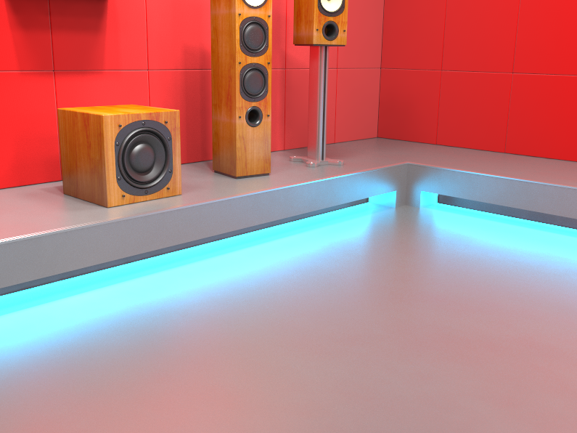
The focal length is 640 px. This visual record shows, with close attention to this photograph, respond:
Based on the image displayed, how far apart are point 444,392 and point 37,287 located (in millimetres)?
1512

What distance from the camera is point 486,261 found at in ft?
8.99

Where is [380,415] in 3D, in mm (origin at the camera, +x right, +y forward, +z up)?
(224, 1562, -483)

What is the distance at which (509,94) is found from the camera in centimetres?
403

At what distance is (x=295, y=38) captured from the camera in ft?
11.5

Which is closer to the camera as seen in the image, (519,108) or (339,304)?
(339,304)

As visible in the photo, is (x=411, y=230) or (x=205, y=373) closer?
(x=205, y=373)

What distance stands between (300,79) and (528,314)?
7.71 ft

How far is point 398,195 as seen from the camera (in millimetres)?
3684

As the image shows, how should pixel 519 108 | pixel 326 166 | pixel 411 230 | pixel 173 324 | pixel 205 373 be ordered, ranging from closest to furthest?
pixel 205 373
pixel 173 324
pixel 411 230
pixel 326 166
pixel 519 108

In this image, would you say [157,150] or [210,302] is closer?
[210,302]

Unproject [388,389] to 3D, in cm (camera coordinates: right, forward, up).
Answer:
(26, 169, -45)

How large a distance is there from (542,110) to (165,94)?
7.39 ft

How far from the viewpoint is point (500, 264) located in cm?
272

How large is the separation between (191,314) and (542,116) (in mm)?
2735

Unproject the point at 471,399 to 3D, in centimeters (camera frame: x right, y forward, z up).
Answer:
(47, 164, -47)

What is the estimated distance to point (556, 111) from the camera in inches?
152

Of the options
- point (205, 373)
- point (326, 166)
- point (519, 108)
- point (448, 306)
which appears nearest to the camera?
point (205, 373)

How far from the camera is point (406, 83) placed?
4.53 meters

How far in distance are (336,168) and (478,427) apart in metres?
2.11

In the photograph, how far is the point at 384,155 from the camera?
3.93 m

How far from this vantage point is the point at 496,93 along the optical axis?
4.09m

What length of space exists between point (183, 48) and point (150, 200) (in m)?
1.09
